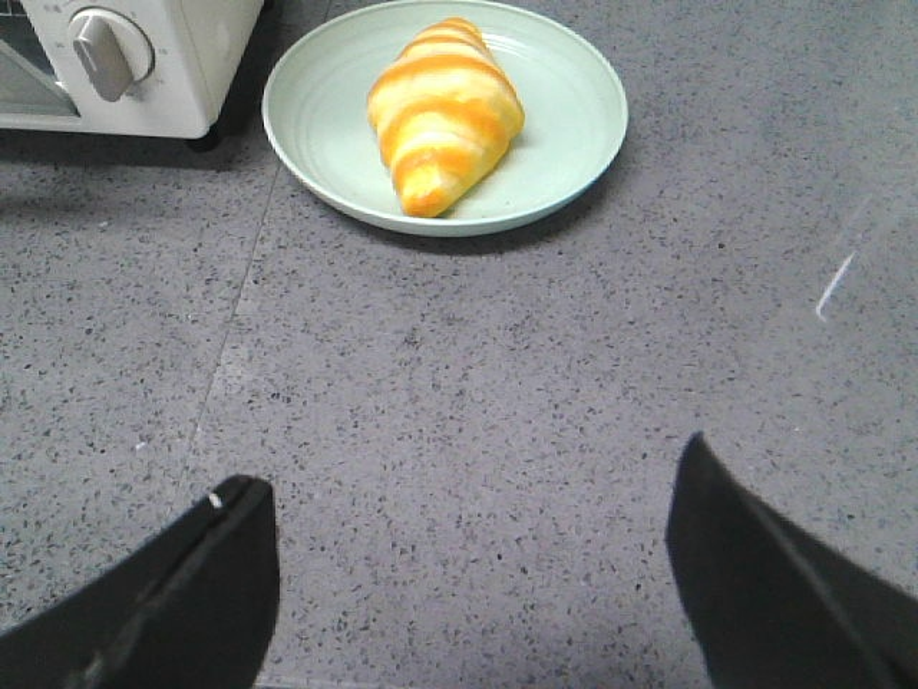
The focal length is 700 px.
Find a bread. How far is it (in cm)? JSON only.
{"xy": [445, 111], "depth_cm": 35.4}
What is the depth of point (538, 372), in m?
0.316
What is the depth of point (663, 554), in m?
0.269
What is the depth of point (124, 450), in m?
0.290
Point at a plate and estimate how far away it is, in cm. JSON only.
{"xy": [568, 86], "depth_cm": 42.0}
